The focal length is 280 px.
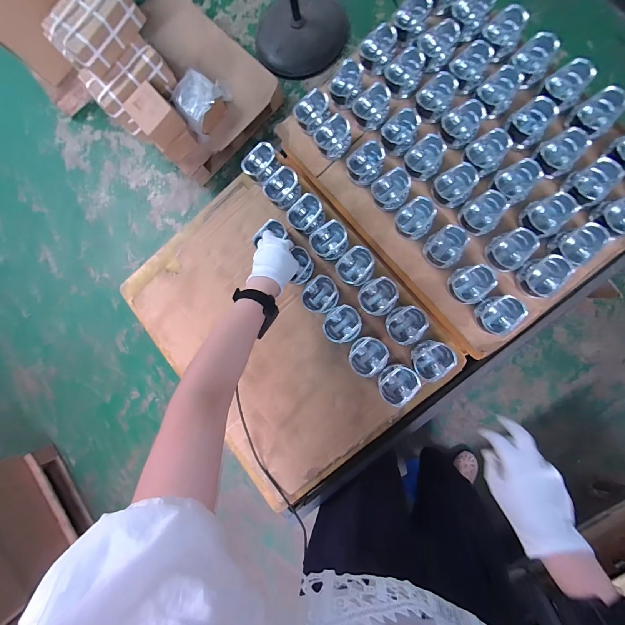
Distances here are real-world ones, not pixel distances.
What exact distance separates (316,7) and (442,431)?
1999 millimetres

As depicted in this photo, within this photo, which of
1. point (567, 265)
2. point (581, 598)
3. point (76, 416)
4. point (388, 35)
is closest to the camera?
point (581, 598)

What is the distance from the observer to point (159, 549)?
0.185m

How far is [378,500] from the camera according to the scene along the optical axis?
23.67 inches

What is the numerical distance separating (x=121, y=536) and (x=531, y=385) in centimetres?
148.2

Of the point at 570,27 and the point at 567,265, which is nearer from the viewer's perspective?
the point at 567,265

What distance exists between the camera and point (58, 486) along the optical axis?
1.381 metres

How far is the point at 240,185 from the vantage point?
654 millimetres

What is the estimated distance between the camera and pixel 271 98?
1.272m

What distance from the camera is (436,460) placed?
1.069m

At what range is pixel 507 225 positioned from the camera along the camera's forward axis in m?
0.575

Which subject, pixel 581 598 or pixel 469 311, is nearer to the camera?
pixel 581 598

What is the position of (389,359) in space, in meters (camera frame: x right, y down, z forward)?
(0.159, 0.098, 0.584)

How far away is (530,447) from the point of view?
401mm

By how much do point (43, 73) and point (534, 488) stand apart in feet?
7.539

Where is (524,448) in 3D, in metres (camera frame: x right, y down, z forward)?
(0.302, 0.195, 0.406)

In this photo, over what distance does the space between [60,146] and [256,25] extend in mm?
1222

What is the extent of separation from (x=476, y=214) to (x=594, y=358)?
1.074 metres

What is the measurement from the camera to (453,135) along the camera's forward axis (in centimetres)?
55.8

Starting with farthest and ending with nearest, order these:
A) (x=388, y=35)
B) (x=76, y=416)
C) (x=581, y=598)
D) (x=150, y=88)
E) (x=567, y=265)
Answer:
(x=76, y=416)
(x=150, y=88)
(x=388, y=35)
(x=567, y=265)
(x=581, y=598)

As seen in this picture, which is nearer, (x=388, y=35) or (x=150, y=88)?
(x=388, y=35)

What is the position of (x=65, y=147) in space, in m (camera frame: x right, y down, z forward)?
(-1.341, -0.898, 1.544)

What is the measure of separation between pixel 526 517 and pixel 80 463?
1813 millimetres
